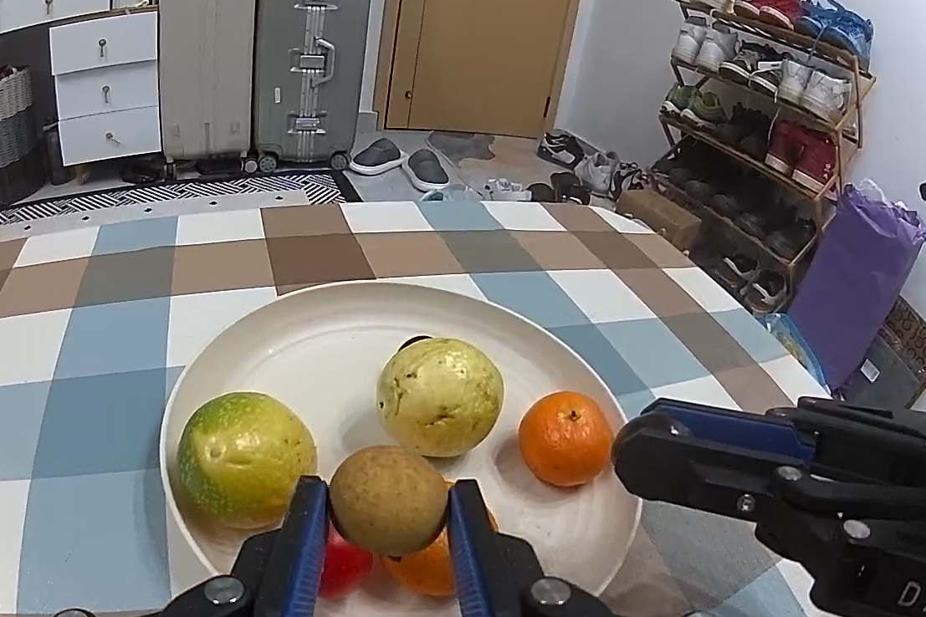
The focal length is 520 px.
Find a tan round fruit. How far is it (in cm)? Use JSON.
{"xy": [390, 501], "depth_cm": 12.0}
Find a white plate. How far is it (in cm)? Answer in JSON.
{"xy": [315, 350], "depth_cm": 29.5}
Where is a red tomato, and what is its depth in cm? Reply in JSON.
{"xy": [348, 561], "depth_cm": 17.6}
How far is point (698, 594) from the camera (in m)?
0.206
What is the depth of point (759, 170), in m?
1.338
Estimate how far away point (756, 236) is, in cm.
139.6
